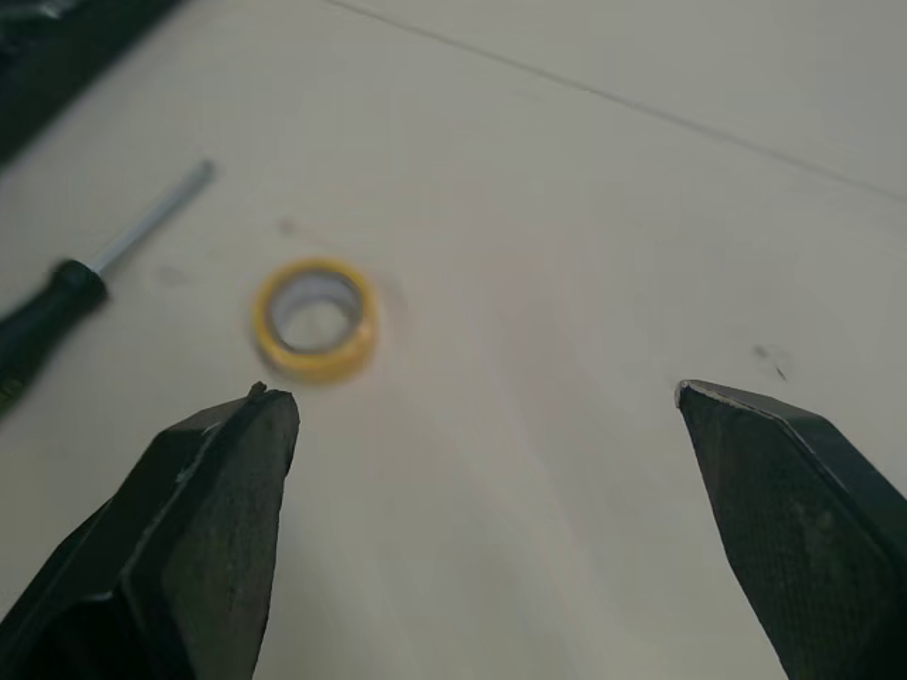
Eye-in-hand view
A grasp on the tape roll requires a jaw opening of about forty-two millimetres.
